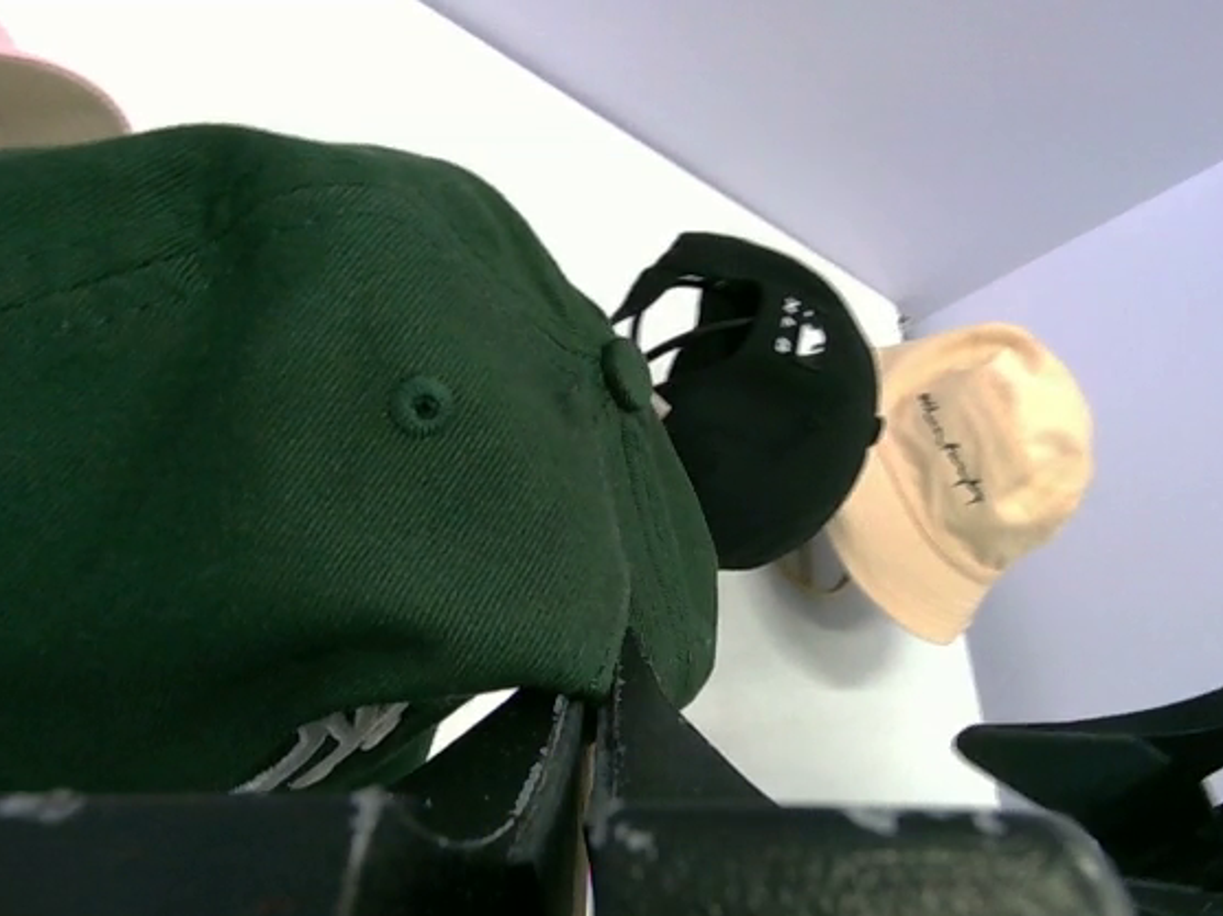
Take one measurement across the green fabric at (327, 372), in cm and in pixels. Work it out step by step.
Real span ≈ 8.0 cm
Endpoints: (327, 146), (327, 715)
Apparent span = 715 - 146 = 569 px
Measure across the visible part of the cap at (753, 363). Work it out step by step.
Real span ≈ 15.7 cm
Endpoints: (697, 233), (824, 523)
Apparent span = √((824 - 697)² + (523 - 233)²) = 317 px
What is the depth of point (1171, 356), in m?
0.880
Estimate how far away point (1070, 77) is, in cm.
75.9
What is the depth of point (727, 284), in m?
0.402
